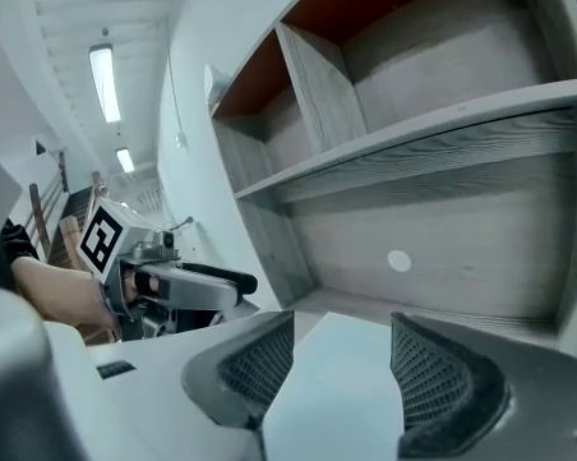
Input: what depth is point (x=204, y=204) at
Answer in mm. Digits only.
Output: 1410
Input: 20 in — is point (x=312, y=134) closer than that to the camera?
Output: Yes
